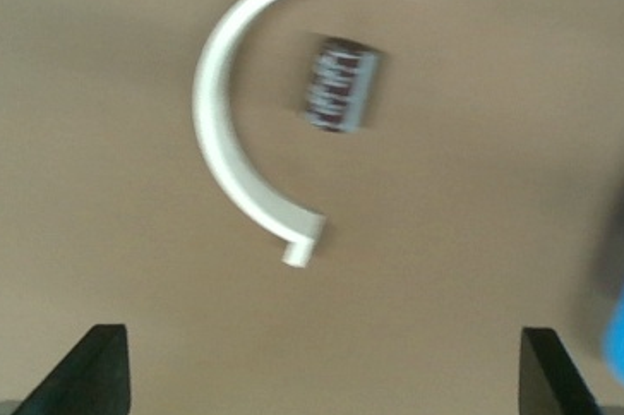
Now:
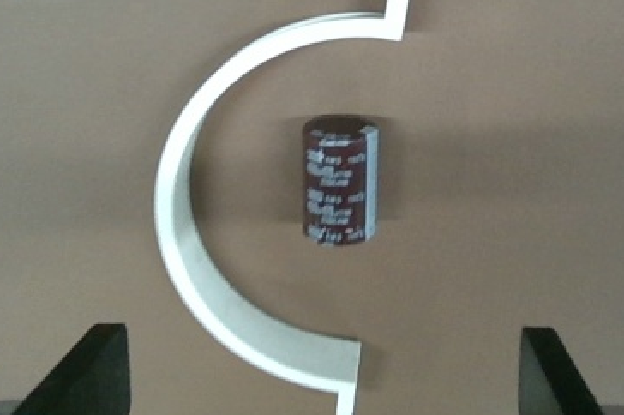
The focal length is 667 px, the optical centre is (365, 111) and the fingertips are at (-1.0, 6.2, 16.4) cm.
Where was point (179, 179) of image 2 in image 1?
[224, 55]
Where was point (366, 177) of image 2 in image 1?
[360, 86]
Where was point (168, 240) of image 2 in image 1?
[205, 97]
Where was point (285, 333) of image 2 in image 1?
[268, 194]
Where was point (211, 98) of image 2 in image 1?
[262, 3]
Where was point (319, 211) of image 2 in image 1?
[317, 102]
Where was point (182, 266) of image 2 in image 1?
[210, 120]
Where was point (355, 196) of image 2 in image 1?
[348, 97]
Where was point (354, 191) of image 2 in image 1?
[348, 93]
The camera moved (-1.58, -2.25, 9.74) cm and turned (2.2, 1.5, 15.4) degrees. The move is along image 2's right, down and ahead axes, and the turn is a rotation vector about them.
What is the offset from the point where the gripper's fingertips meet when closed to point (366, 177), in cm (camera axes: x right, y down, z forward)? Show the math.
In image 1: (360, 86)
Lens distortion: small
With the camera's turn undone = (360, 86) rotated by (-2.2, -1.5, -15.4) degrees = (340, 116)
Shift in y = 116 - 177 = -61 px
Pixels from centre = 116 - 111 = 5 px
Depth = (focal length * move down - pixels from centre * move ahead) / shift = (667 * (-2.25) - 5 * 9.74) / (-61) = (-1500.75 - 48.7) / (-61) = -1549.45 / (-61) = 25.4 cm
Right of the camera = (x - centre x) * depth / focal length = (366 - 365) * 25.4 / 667 = 0.0 cm
Down from the camera = (y - centre y) * depth / focal length = (177 - 111) * 25.4 / 667 = 2.5 cm
From the fingertips = (right, down, depth) - fingertips = (0.0, 2.5, 25.4) - (-1.0, 6.2, 16.4) = (1.0, -3.7, 9.0) cm
Would closing now pinch that exact spot? no
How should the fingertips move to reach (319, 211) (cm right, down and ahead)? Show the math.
In image 1: (317, 102)
Lens distortion: small
With the camera's turn undone = (317, 102) rotated by (-2.2, -1.5, -15.4) degrees = (302, 143)
Shift in y = 143 - 211 = -68 px
Pixels from centre = 143 - 111 = 32 px
Depth = (focal length * move down - pixels from centre * move ahead) / shift = (667 * (-2.25) - 32 * 9.74) / (-68) = (-1500.75 - 311.68) / (-68) = -1812.43 / (-68) = 26.7 cm
Right of the camera = (x - centre x) * depth / focal length = (319 - 365) * 26.7 / 667 = -1.8 cm
Down from the camera = (y - centre y) * depth / focal length = (211 - 111) * 26.7 / 667 = 4.0 cm
From the fingertips = (right, down, depth) - fingertips = (-1.8, 4.0, 26.7) - (-1.0, 6.2, 16.4) = (-0.8, -2.2, 10.3) cm
Would closing now pinch that exact spot? no
